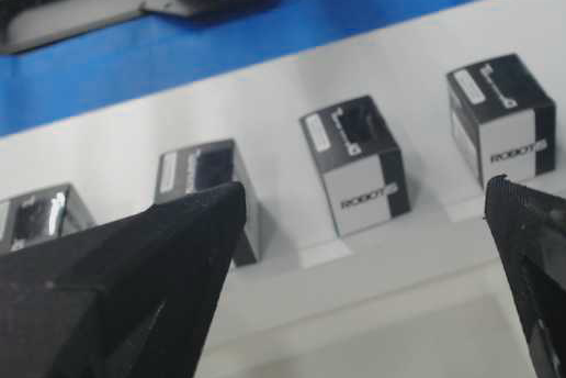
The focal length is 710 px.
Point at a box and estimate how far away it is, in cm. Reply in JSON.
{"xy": [354, 149], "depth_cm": 40.7}
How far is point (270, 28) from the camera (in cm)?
78.9
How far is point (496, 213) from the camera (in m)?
0.147
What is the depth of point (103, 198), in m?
0.501
